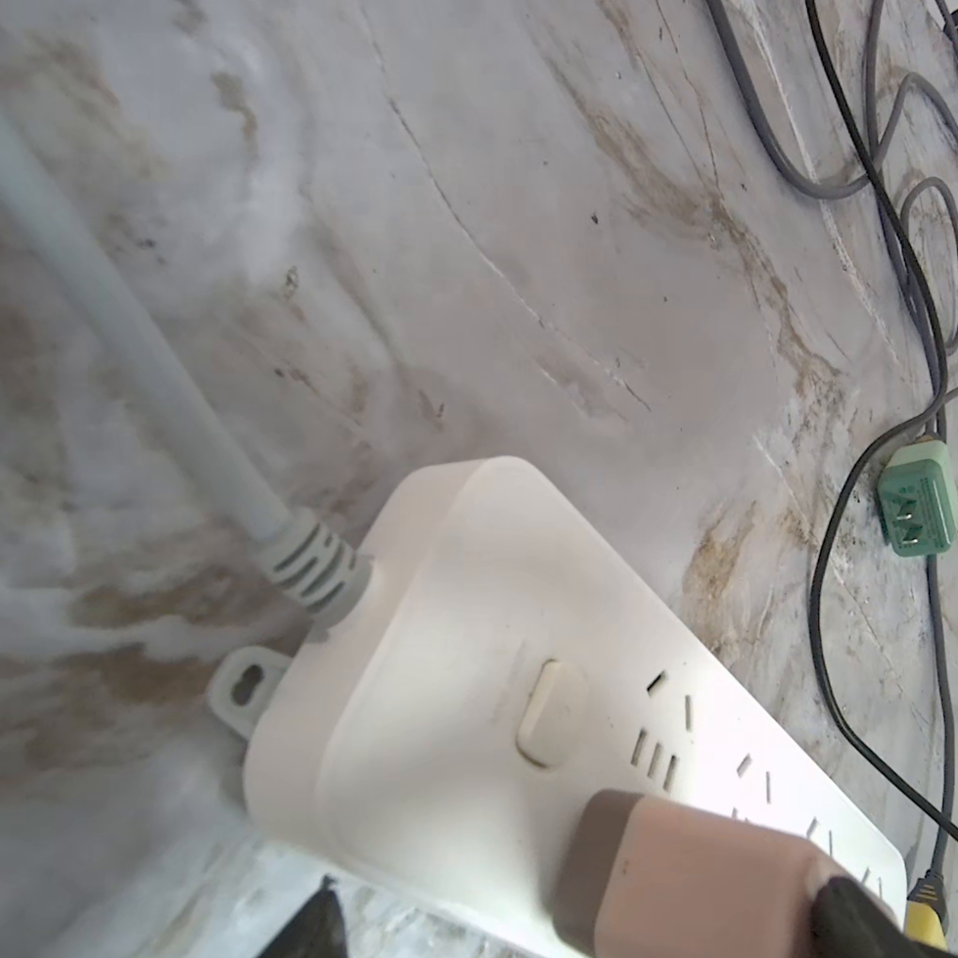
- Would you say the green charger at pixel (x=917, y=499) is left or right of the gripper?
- Right.
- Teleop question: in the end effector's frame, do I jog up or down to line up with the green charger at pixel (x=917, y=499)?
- Down.
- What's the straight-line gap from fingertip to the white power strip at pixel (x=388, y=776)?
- Around 33 mm.
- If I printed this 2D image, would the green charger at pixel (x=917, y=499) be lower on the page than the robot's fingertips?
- No.
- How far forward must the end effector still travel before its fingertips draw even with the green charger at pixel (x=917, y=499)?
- Around 219 mm.
